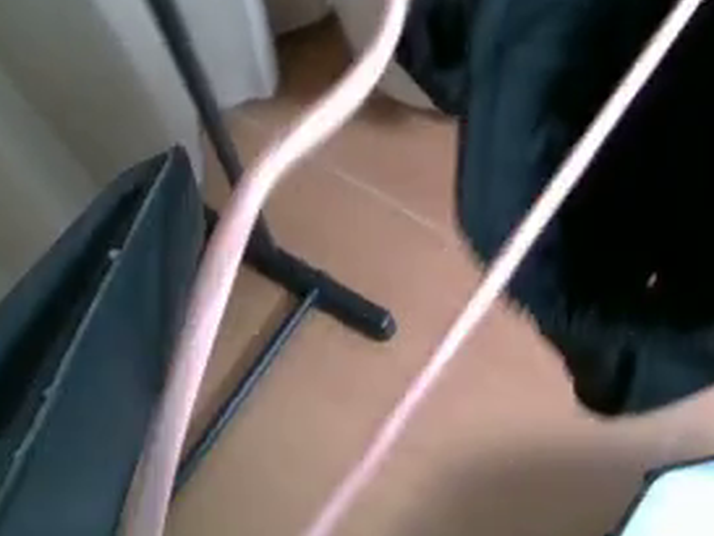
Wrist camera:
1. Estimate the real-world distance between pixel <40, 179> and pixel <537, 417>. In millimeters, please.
About 678 mm
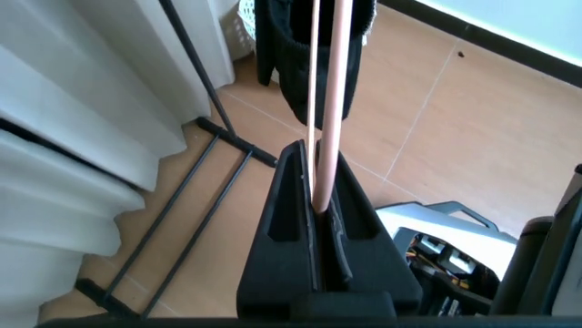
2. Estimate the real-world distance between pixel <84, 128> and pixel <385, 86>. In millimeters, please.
About 1152 mm
